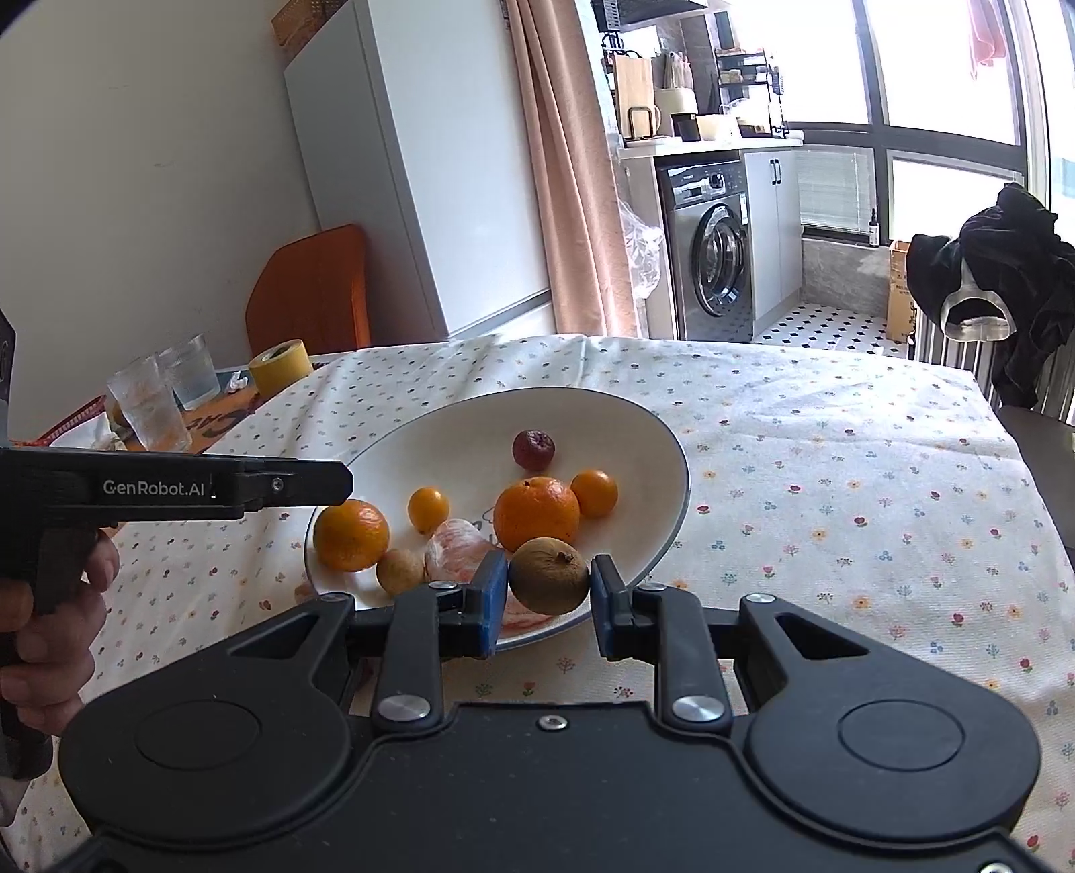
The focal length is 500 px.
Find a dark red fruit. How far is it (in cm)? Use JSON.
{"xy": [531, 450], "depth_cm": 30.2}
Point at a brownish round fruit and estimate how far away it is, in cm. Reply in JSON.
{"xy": [546, 571], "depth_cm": 12.7}
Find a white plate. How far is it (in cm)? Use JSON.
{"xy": [457, 450], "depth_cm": 32.7}
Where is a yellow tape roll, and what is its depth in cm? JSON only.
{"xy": [277, 368], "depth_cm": 53.4}
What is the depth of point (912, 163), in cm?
169.1
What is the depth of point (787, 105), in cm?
197.0
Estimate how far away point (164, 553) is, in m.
0.310
